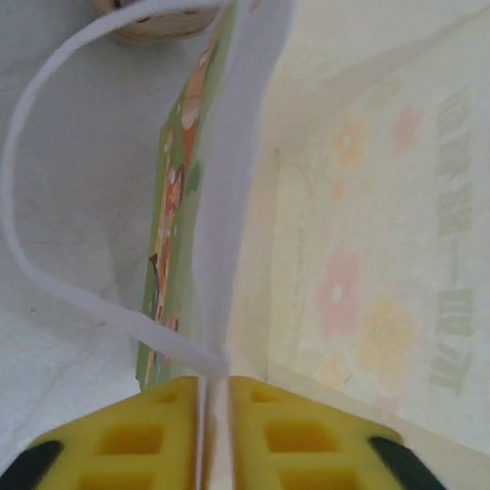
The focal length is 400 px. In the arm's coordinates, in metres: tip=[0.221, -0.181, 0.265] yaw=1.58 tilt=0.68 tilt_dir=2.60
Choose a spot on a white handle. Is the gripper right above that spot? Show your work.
White handle: at (7, 204)
Going straight down, the gripper lands at: (88, 322)
Offset right in the picture ≈ -0.062 m
Offset up in the picture ≈ 0.091 m
Picture right, in the arm's axes = (cos(yaw), sin(yaw)) = (cos(1.58), sin(1.58)) = (-0.009, 1.000)
Picture up, in the arm's axes = (-sin(yaw), cos(yaw)) = (-1.000, -0.009)
Move = offset right · picture right + offset up · picture up = -0.062 · (-0.009, 1.000) + 0.091 · (-1.000, -0.009) = (-0.090, -0.063) m
Goal = tip + move = (0.221, -0.181) + (-0.090, -0.063) = (0.131, -0.244) m
Distance to move = √((-0.090)² + (-0.063)²) = 0.110 m
Lined up (within 0.02 m)? 0.110 ≥ 0.02, so no
